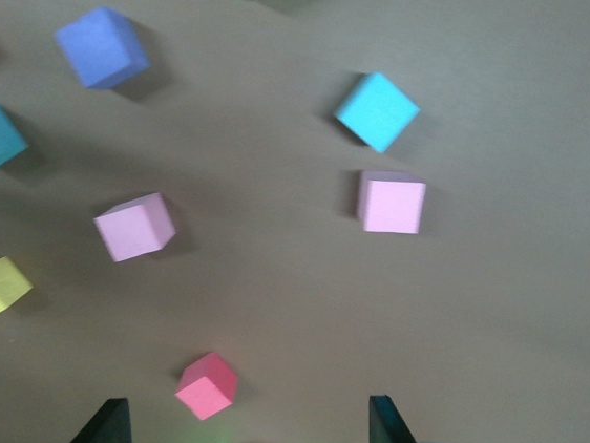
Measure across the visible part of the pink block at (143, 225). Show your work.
Real span ~ 8.4 cm
Edges: (104, 241), (168, 215)
Apparent span = sqrt((168 - 104)**2 + (241 - 215)**2) = 69 px
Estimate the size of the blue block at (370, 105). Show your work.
Real span ~ 6.7 cm
Edges: (353, 91), (401, 132)
Apparent span = sqrt((401 - 353)**2 + (132 - 91)**2) = 63 px
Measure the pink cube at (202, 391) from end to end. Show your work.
Real span ~ 8.0 cm
Edges: (188, 406), (228, 366)
Apparent span = sqrt((228 - 188)**2 + (406 - 366)**2) = 57 px
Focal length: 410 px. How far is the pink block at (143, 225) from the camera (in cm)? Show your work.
Distance = focal length * real span / apparent span = 410 * 8.4 / 69 = 49.9 cm
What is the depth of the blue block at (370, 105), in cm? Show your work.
Distance = focal length * real span / apparent span = 410 * 6.7 / 63 = 43.6 cm
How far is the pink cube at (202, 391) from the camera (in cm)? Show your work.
Distance = focal length * real span / apparent span = 410 * 8.0 / 57 = 57.5 cm
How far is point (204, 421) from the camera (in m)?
0.673
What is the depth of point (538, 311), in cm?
56.2
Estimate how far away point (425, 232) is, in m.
0.530
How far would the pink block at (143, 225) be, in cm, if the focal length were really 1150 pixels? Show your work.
Distance = focal length * real span / apparent span = 1150 * 8.4 / 69 = 140.0 cm
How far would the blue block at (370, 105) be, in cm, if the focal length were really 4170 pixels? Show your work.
Distance = focal length * real span / apparent span = 4170 * 6.7 / 63 = 443.5 cm
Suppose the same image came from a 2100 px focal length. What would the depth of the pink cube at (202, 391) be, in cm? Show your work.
Distance = focal length * real span / apparent span = 2100 * 8.0 / 57 = 294.7 cm
